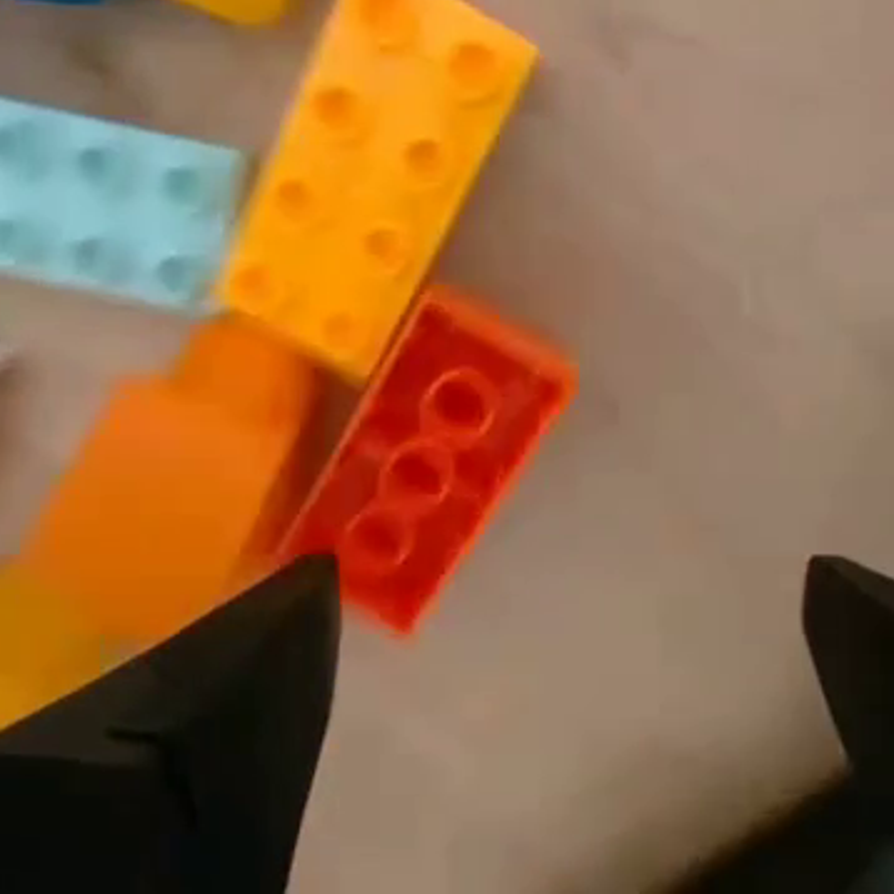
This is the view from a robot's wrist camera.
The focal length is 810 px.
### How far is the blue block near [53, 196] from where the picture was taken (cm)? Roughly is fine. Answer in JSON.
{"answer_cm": 15}

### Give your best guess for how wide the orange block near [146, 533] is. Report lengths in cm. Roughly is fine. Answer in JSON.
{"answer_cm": 3}

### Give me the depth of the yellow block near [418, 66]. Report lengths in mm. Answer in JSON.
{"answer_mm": 123}

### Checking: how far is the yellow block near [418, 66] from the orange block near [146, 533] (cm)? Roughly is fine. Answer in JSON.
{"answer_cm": 9}

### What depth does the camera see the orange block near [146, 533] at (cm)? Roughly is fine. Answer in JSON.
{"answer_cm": 14}

